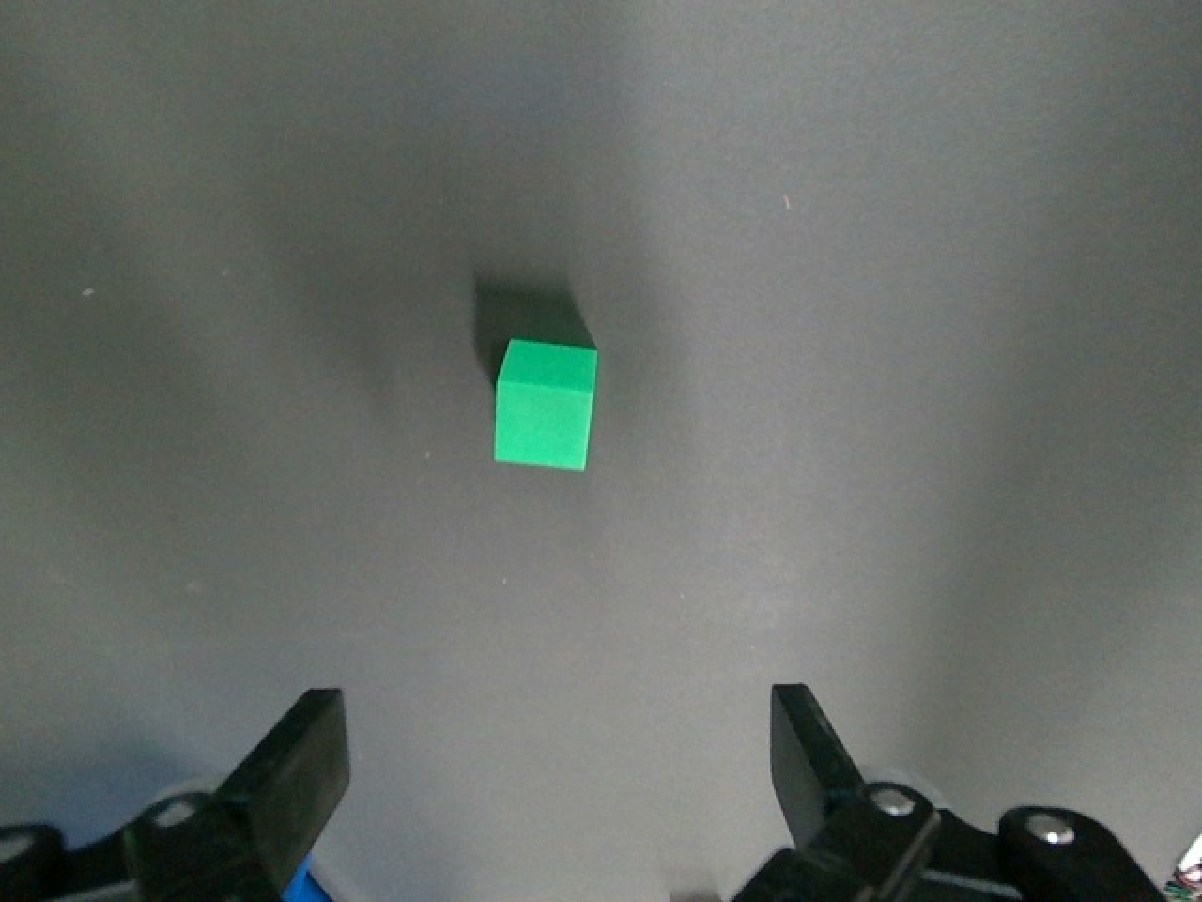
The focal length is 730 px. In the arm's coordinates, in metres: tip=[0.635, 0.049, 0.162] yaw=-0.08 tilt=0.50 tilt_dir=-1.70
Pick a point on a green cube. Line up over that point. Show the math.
Green cube: at (549, 380)
Going straight down, the gripper lands at: (586, 434)
Offset right in the image ~ -0.013 m
Offset up in the image ~ 0.020 m
Image right, in the arm's axes = (cos(yaw), sin(yaw)) = (cos(-0.08), sin(-0.08)) = (0.997, -0.080)
Image up, in the arm's axes = (-sin(yaw), cos(yaw)) = (0.080, 0.997)
Move = offset right * image right + offset up * image up = -0.013 * (0.997, -0.080) + 0.020 * (0.080, 0.997) = (-0.011, 0.021) m
Goal = tip + move = (0.635, 0.049) + (-0.011, 0.021) = (0.624, 0.070) m
Distance to move = sqrt((-0.011)**2 + 0.021**2) = 0.024 m
Lined up already (within 0.02 m)? 0.024 >= 0.02, so no
